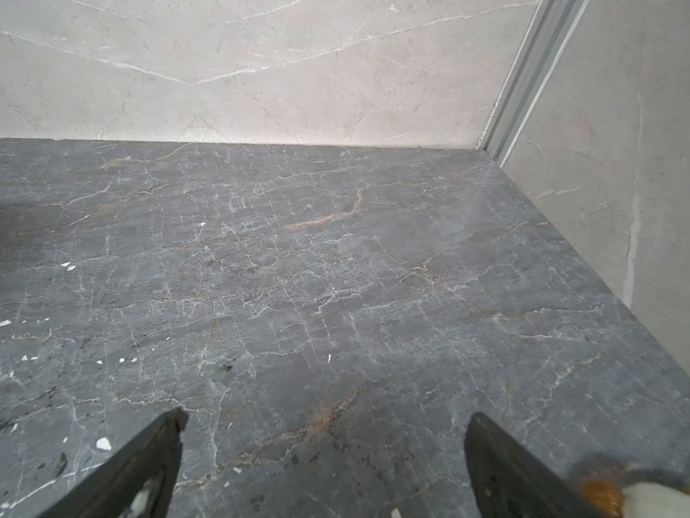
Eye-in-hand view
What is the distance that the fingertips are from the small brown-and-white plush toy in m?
0.169 m
